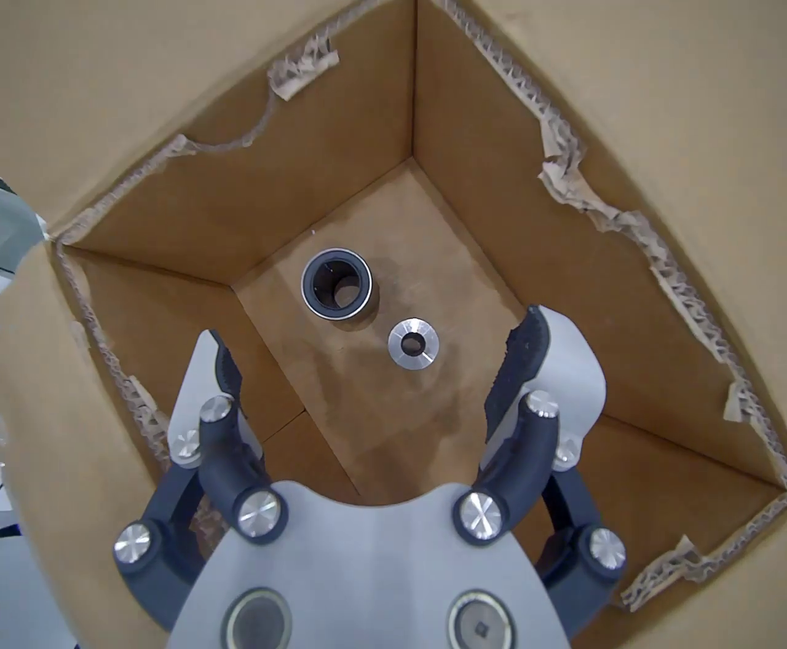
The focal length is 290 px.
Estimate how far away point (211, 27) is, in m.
0.12
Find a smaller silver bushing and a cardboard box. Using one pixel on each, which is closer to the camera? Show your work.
Smaller silver bushing: pixel (414, 343), depth: about 22.5 cm
Cardboard box: pixel (179, 237), depth: about 18.8 cm
Comparison: 18.8 < 22.5
Answer: cardboard box
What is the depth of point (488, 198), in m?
0.20
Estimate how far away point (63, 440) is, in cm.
12.8
